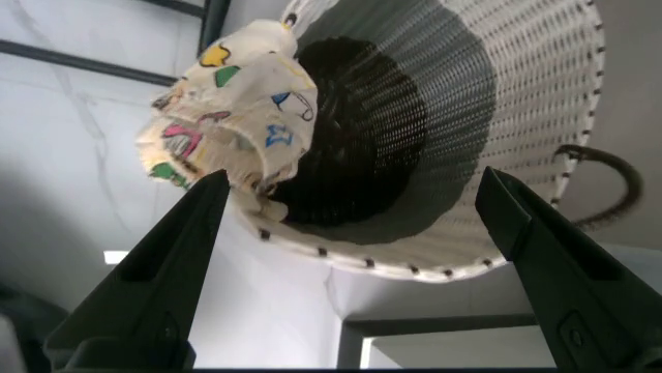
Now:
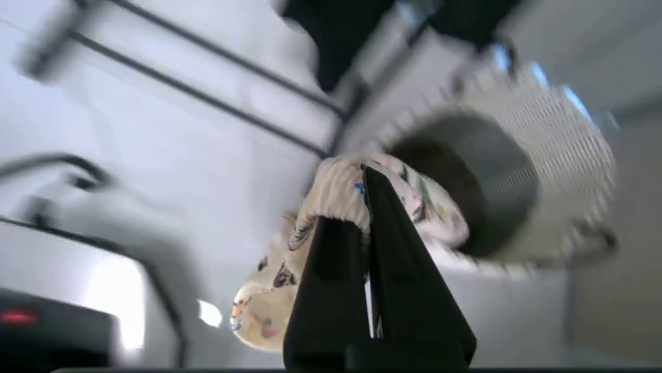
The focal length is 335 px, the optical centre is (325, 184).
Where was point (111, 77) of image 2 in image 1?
out of view
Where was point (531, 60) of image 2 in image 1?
out of view
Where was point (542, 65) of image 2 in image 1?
out of view
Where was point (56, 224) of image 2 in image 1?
out of view
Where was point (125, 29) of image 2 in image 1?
out of view
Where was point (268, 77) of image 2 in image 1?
out of view
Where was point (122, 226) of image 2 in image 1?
out of view
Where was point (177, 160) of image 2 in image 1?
out of view
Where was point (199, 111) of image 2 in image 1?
out of view
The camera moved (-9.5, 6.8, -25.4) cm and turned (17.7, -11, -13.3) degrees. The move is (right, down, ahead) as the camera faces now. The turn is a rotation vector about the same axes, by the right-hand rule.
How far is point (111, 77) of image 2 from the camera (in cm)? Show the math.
In image 1: out of view, so can't triangulate
Depth: about 80.7 cm
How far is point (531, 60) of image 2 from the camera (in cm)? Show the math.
In image 1: out of view, so can't triangulate
Depth: about 112.5 cm
